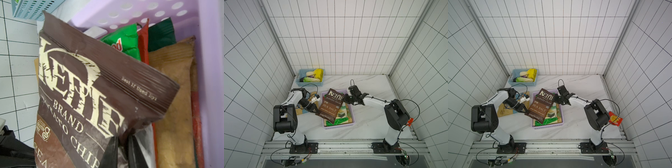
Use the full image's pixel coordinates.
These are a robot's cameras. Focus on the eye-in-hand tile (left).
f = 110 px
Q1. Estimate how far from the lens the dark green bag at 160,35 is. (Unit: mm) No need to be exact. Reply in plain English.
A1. Depth: 106mm.

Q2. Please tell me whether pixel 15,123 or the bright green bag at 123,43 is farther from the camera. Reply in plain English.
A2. Probably pixel 15,123.

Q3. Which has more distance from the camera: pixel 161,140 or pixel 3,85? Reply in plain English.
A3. That's pixel 3,85.

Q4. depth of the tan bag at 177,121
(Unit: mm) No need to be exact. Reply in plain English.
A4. It's 96mm away.

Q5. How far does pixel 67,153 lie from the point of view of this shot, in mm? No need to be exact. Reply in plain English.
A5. 123mm, roughly.

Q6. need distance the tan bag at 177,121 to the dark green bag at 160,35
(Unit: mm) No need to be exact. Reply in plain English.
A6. Somewhere around 80mm.

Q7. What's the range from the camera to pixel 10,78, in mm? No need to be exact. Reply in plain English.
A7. About 503mm.

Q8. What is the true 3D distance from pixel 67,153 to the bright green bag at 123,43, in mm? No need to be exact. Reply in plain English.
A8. Roughly 118mm in a straight line.

